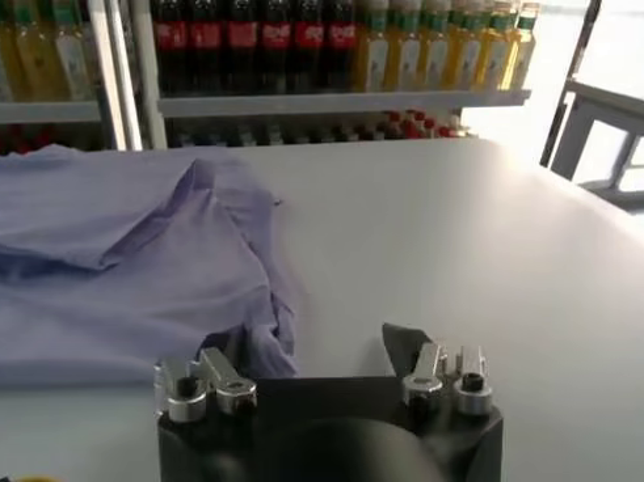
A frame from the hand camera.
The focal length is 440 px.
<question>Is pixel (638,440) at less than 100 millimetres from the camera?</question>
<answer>no</answer>
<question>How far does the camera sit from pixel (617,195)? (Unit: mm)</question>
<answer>Pixel (617,195) lies at roughly 2254 millimetres from the camera.</answer>
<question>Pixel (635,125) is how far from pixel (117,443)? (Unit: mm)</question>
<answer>The distance separating pixel (117,443) and pixel (635,125) is roughly 928 millimetres.</answer>
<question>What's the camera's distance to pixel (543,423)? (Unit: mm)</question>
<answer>The picture puts pixel (543,423) at a depth of 192 millimetres.</answer>
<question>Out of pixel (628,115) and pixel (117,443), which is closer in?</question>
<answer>Measured from the camera, the closer of pixel (628,115) and pixel (117,443) is pixel (117,443).</answer>
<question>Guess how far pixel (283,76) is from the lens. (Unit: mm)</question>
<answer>The depth of pixel (283,76) is 931 millimetres.</answer>
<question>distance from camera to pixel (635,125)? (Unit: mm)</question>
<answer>From the viewpoint of this photo, pixel (635,125) is 784 millimetres away.</answer>
